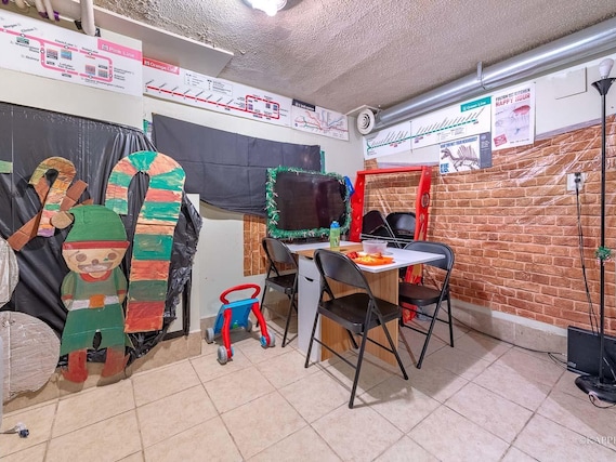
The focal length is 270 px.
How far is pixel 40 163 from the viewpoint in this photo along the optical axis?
1.67m

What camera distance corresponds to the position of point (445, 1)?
1569 millimetres

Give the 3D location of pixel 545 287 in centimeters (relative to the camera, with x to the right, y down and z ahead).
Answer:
(187, 44, 206)

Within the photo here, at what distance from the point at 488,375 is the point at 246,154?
8.73 feet

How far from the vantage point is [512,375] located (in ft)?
5.93

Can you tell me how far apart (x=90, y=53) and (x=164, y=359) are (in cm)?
212

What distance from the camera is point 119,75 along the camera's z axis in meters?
1.88

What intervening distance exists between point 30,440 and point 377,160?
357 cm

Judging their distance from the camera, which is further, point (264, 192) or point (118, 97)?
point (264, 192)

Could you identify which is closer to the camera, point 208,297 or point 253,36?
point 253,36

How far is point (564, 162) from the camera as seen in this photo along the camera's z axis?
6.38 ft

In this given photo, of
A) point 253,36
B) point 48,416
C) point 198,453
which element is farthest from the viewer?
point 253,36

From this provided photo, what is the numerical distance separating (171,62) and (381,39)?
5.50 feet

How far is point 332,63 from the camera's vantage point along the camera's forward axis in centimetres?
226

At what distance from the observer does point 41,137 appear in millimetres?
1675

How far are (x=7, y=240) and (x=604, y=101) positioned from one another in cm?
356

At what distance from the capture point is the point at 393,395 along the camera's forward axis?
166 centimetres

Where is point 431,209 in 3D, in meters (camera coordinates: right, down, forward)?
(1.31, -0.23, 2.83)

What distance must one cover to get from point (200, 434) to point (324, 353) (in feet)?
3.16

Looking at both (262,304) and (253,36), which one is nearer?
(253,36)

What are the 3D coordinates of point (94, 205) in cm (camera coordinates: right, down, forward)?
(-136, -17, 182)

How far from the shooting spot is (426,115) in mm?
2848

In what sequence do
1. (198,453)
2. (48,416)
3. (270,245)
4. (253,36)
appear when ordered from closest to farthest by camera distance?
1. (198,453)
2. (48,416)
3. (253,36)
4. (270,245)
